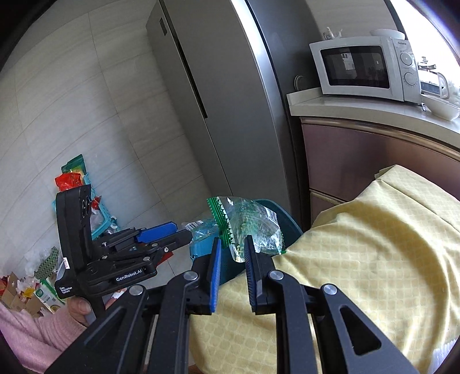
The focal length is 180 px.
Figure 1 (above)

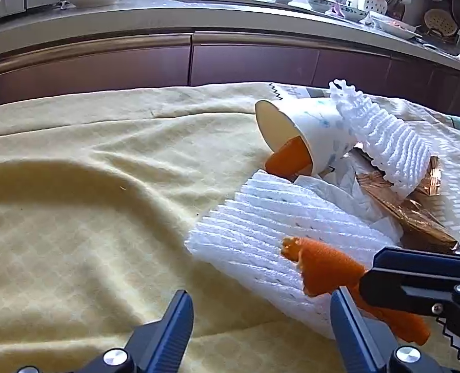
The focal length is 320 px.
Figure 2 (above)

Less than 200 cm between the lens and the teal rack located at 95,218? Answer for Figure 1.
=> Yes.
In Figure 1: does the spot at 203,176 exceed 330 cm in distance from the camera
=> No.
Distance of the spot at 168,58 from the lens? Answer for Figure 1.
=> About 80.5 cm.
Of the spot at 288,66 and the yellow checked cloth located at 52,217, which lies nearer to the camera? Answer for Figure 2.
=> The yellow checked cloth located at 52,217.
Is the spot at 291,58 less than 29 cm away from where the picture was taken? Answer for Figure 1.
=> No.
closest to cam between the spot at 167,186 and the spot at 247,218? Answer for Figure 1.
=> The spot at 247,218.
